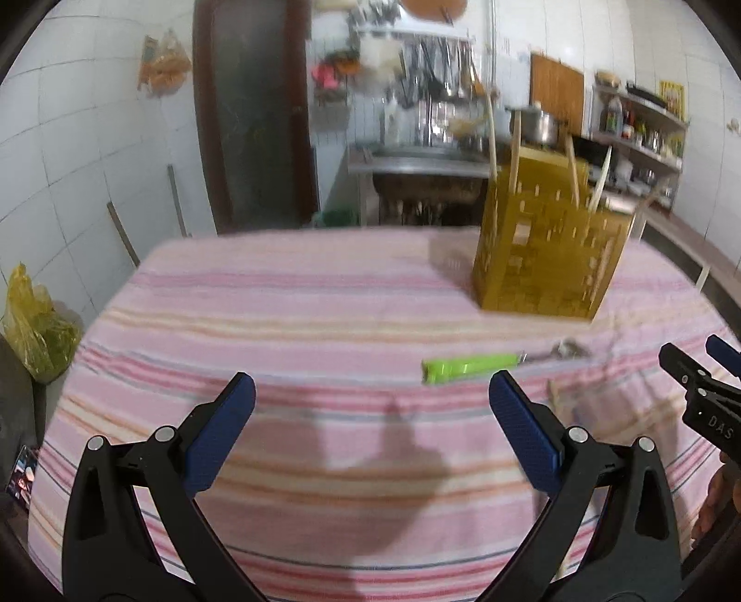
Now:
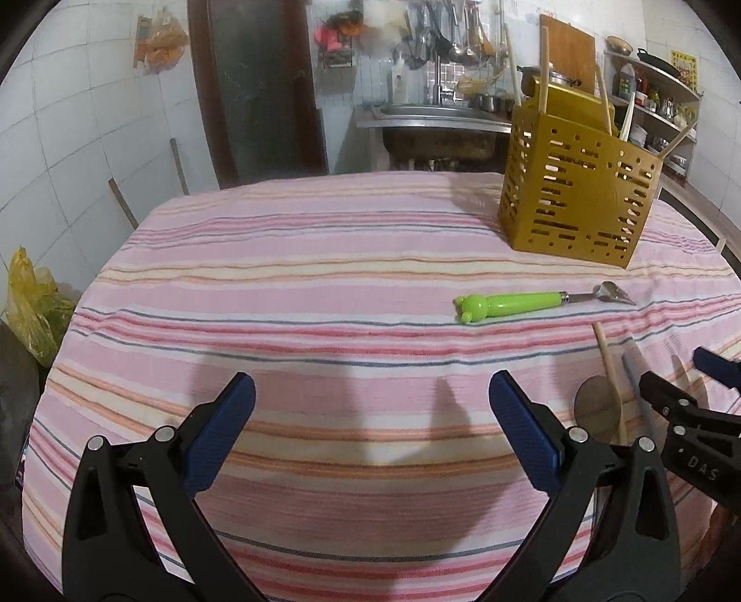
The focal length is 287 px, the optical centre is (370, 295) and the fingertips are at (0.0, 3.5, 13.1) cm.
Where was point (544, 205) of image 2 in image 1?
[512, 269]
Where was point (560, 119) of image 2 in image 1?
[527, 193]
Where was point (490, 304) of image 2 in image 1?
[453, 366]
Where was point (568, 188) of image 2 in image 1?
[535, 254]
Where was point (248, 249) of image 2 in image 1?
[245, 305]
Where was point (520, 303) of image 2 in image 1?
[481, 364]
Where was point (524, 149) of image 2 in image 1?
[495, 219]
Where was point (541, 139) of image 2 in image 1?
[510, 213]
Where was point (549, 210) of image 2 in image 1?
[517, 273]
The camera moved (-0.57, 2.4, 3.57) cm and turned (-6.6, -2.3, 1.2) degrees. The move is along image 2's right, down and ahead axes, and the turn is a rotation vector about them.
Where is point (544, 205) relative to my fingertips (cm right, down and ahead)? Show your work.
In image 1: (512, 269)
Lens distortion: too large to triangulate
Estimated depth ≈ 20.5 cm
Right of the camera ≈ 15.0 cm
Down from the camera ≈ -7.7 cm
Offset = (right, down, depth) − fingertips = (15.0, -7.7, 20.5) − (0.0, 3.5, 13.1) = (15.0, -11.2, 7.4) cm
Between the fingers? no
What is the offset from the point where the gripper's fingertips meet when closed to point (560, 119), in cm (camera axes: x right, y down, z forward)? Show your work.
In image 1: (527, 193)
Lens distortion: too large to triangulate
Estimated depth ≈ 15.2 cm
Right of the camera ≈ 14.6 cm
Down from the camera ≈ -13.5 cm
Offset = (right, down, depth) − fingertips = (14.6, -13.5, 15.2) − (0.0, 3.5, 13.1) = (14.6, -17.0, 2.1) cm
Between the fingers? no
